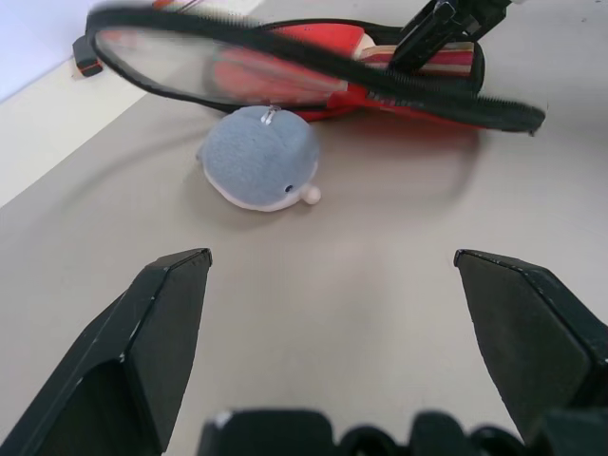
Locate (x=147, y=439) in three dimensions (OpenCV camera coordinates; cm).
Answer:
(-2.8, 3.7, 6.6)

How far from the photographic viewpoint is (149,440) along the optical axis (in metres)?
0.07

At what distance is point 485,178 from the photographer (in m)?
0.25

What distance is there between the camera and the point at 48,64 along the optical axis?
0.54 metres

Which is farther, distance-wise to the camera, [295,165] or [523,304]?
[295,165]

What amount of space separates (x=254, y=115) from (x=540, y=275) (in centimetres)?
19.4

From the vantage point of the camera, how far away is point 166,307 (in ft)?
0.23

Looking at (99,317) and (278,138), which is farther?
(278,138)

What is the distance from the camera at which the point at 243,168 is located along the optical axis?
0.23 m

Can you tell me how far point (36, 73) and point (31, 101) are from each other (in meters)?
0.07

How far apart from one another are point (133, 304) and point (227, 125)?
0.18m

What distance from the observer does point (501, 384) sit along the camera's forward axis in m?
0.08

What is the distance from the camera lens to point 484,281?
92 mm

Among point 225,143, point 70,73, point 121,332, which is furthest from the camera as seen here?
point 70,73

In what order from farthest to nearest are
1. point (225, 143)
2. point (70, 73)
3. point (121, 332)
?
1. point (70, 73)
2. point (225, 143)
3. point (121, 332)

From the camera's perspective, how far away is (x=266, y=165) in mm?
226

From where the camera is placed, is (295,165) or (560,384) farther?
(295,165)

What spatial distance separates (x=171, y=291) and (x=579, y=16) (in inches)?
16.73

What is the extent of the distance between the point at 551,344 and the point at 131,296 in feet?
0.25

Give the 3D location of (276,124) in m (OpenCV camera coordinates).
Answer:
(-0.016, -0.064, 0.230)

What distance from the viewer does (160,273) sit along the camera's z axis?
76 millimetres

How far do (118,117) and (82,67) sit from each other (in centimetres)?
16.6

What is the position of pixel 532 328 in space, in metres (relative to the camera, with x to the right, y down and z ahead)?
(0.044, 0.019, 0.071)
